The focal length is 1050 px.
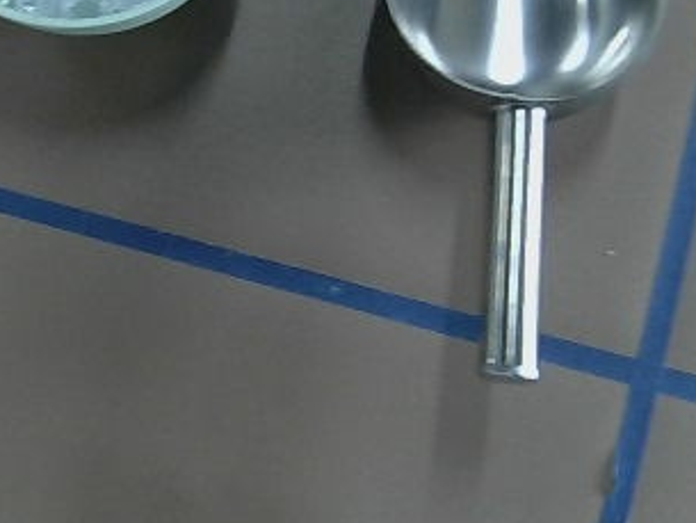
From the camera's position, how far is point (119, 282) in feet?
1.329

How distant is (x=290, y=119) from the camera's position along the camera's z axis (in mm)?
416

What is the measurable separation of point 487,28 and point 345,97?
0.197ft

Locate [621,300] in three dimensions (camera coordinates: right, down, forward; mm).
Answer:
(102, 14, 412)

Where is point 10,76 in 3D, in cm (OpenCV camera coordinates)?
(-13.6, -7.5, 41.3)

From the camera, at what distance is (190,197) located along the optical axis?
1.346 ft

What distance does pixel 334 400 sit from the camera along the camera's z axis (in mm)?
403

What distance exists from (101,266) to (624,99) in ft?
0.697

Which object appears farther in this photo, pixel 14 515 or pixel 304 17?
pixel 304 17

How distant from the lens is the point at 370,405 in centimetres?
40.4

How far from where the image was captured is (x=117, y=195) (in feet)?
1.342

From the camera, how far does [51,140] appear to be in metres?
0.411

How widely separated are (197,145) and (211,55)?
1.45 inches

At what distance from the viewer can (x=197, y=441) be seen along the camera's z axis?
399 mm

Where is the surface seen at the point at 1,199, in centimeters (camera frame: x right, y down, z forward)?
(-13.8, -2.4, 40.7)

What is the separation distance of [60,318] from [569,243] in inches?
7.78

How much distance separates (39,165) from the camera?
409mm

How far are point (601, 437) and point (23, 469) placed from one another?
21.7 cm

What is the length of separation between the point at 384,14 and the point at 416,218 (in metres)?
0.083
